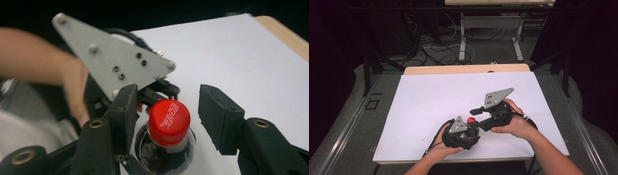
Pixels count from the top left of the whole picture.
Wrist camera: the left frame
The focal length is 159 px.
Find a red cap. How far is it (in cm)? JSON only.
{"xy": [169, 122], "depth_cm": 9.4}
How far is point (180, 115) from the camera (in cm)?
9.8
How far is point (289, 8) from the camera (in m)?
1.14
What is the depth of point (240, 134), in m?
0.07
